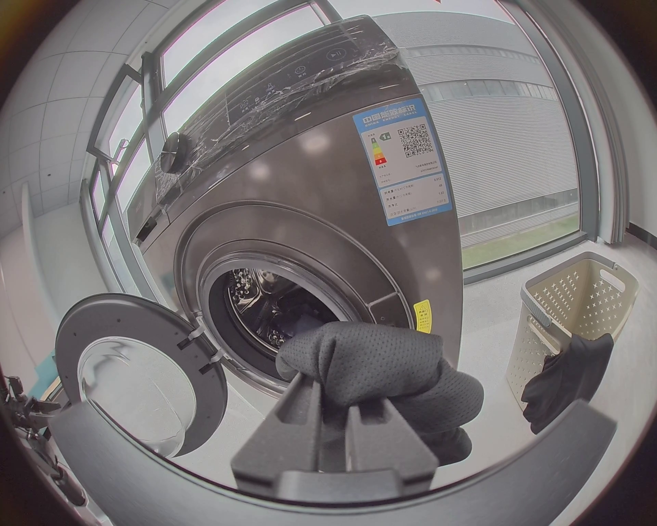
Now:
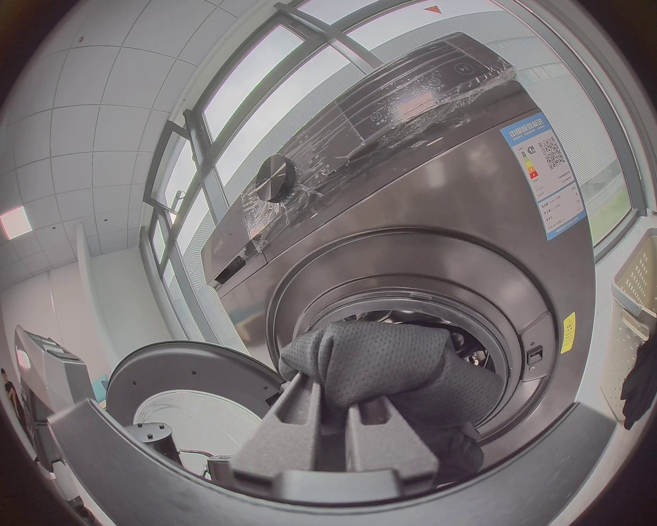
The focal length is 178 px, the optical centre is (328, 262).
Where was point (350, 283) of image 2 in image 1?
[227, 244]
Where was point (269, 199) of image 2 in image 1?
[167, 171]
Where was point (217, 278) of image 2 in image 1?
[138, 236]
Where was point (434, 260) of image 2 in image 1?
[281, 231]
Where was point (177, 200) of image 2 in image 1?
[120, 149]
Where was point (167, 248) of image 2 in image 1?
[107, 203]
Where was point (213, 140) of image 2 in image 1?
[165, 86]
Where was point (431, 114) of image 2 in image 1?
[285, 102]
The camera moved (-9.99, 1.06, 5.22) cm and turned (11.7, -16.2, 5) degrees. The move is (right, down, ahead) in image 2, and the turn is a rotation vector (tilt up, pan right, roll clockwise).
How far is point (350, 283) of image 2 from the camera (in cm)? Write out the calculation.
In image 1: (227, 244)
Lens distortion: too large to triangulate
Depth ≈ 20.8 cm
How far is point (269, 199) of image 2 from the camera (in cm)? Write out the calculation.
In image 1: (167, 171)
Lens distortion: too large to triangulate
Depth ≈ 19.8 cm
